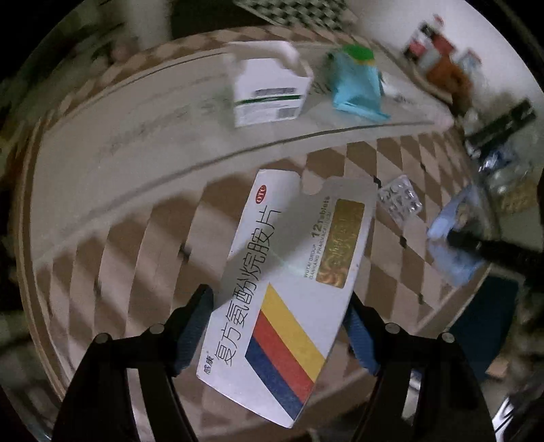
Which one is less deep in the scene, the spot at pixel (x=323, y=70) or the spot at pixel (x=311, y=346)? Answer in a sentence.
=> Looking at the spot at pixel (x=323, y=70) and the spot at pixel (x=311, y=346), the camera sits closer to the spot at pixel (x=311, y=346).
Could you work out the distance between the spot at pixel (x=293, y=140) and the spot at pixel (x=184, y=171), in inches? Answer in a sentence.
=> From the spot at pixel (x=293, y=140) to the spot at pixel (x=184, y=171) it is 5.3 inches.
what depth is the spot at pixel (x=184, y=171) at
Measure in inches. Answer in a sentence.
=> The camera is separated from the spot at pixel (x=184, y=171) by 8.0 inches.
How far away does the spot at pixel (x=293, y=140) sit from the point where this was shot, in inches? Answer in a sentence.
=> The z-distance from the camera to the spot at pixel (x=293, y=140) is 9.3 inches.
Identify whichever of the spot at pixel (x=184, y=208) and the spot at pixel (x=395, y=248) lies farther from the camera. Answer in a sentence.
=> Out of the spot at pixel (x=184, y=208) and the spot at pixel (x=395, y=248), the one further from the camera is the spot at pixel (x=395, y=248).
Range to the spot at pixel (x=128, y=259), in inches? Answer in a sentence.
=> The spot at pixel (x=128, y=259) has a depth from the camera of 6.8 inches.
